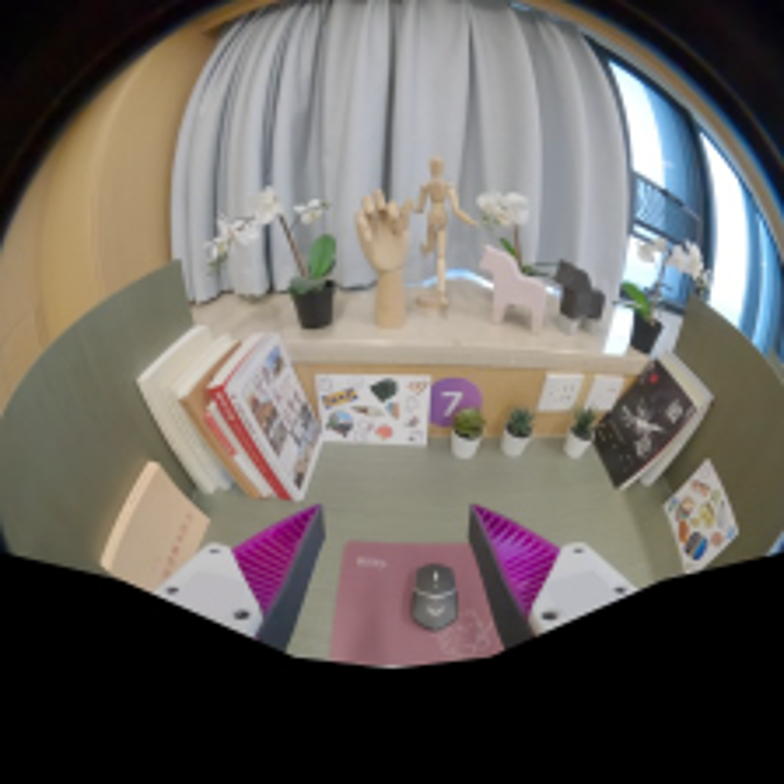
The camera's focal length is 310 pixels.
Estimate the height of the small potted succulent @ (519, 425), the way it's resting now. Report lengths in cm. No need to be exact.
It stands 9 cm high.
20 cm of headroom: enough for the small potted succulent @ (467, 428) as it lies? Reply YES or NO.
YES
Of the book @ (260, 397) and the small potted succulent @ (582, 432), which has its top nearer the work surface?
It's the small potted succulent.
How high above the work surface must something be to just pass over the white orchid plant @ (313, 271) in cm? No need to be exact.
Its top is 47 cm up.
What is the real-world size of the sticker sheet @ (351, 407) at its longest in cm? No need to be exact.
Best guess, 21 cm.
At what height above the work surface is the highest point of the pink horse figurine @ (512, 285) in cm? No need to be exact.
It reaches 36 cm.
